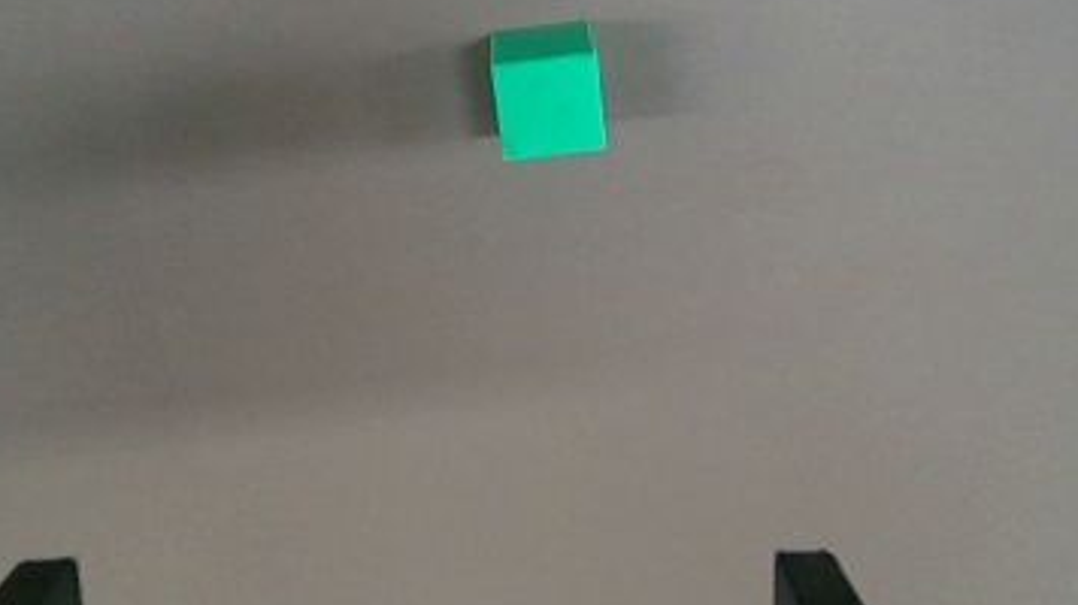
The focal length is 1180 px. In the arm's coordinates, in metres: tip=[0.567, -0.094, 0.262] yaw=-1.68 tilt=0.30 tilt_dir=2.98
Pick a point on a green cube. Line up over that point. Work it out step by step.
Green cube: at (546, 71)
Where the gripper would land: (481, 16)
Gap right in the image ≈ 0.022 m
Gap up in the image ≈ -0.008 m
Image right, in the arm's axes = (cos(yaw), sin(yaw)) = (cos(-1.68), sin(-1.68)) = (-0.109, -0.994)
Image up, in the arm's axes = (-sin(yaw), cos(yaw)) = (0.994, -0.109)
Move = gap right × image right + gap up × image up = 0.022 × (-0.109, -0.994) + (-0.008) × (0.994, -0.109) = (-0.010, -0.021) m
New position = tip + move = (0.567, -0.094) + (-0.010, -0.021) = (0.557, -0.115) m
Distance to move = √((-0.010)² + (-0.021)²) = 0.023 m
Lined up before the move (within 0.02 m)? 0.023 ≥ 0.02, so no
